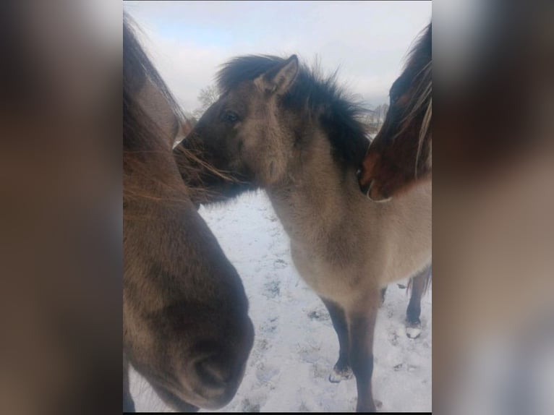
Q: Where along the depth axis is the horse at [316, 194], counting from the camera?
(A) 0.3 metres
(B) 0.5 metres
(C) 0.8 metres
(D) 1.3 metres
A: D
